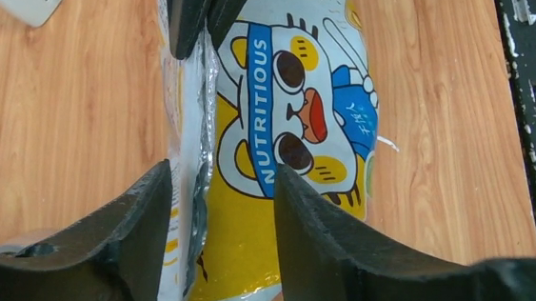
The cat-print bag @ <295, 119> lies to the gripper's right.
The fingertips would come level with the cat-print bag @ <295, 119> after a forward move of 71 mm.
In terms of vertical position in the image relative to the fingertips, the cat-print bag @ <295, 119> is further up.
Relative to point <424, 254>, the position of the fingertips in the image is higher.
